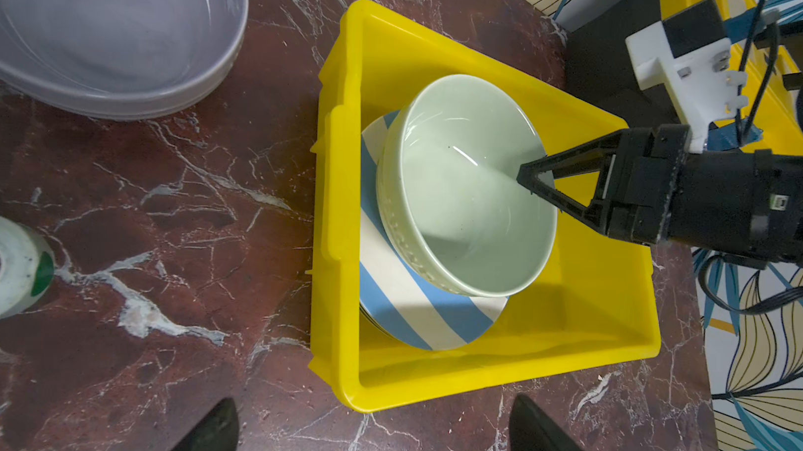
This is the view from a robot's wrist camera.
Please report the left/right offset of the pale green bowl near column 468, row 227 from the gripper.
right: 0.090 m

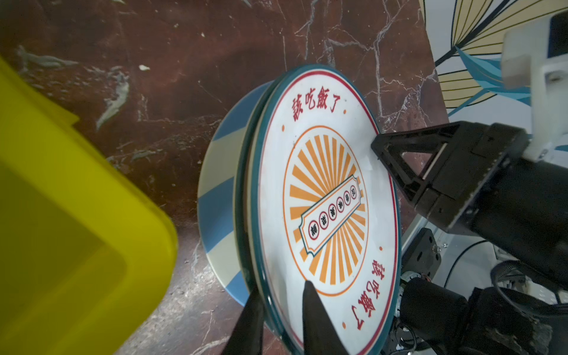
Please report the left/right offset of the plate near column 324, row 226 from the gripper.
right: 0.031 m

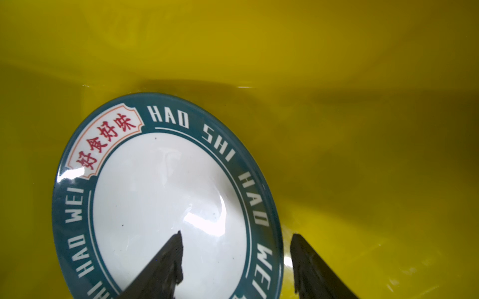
Please report the left/right offset of the plate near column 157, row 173 from the gripper.
left: 0.062 m

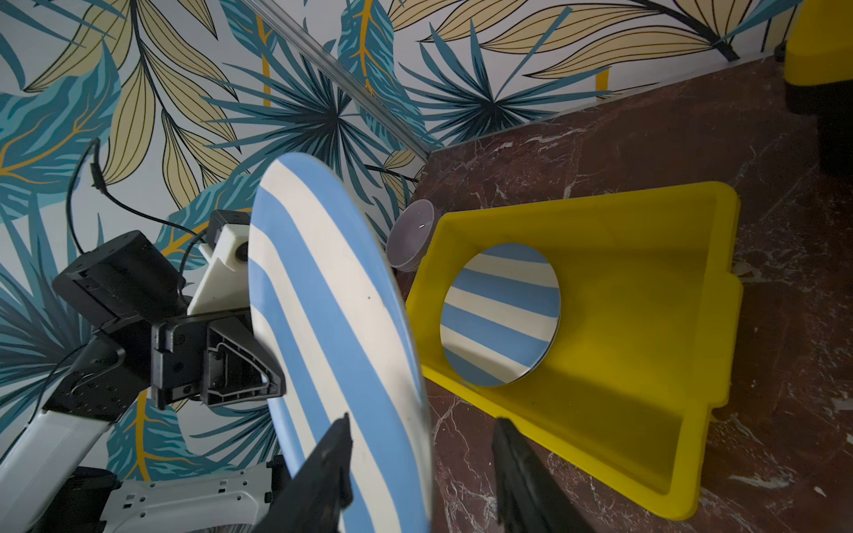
Please report the left/right offset of the yellow plastic bin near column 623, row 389 from the gripper.
right: 0.219 m

